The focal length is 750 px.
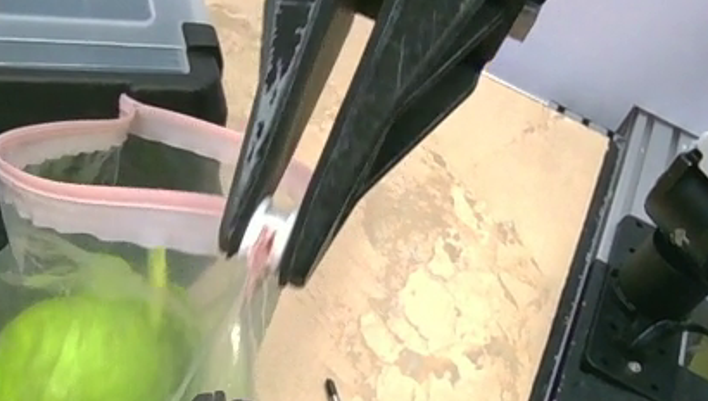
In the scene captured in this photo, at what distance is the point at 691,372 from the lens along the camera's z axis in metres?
0.607

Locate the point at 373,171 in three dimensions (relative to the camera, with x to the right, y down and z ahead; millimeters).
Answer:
(4, -6, 178)

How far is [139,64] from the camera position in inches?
13.47

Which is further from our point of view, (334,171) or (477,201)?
(477,201)

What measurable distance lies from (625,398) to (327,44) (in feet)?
1.627

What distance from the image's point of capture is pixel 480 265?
632mm

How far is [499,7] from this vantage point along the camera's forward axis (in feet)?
0.590

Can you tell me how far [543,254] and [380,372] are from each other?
216 millimetres

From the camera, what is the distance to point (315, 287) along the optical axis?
21.92 inches

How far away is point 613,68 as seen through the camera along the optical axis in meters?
0.858

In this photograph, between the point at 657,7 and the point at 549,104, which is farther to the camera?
the point at 549,104

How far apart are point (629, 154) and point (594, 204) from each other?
94 mm

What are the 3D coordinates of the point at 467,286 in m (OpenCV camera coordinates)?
(0.089, 0.070, 0.610)

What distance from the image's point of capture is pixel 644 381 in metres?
0.579

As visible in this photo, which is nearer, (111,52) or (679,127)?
(111,52)

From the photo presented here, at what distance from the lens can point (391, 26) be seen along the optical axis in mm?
144

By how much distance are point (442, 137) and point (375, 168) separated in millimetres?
574
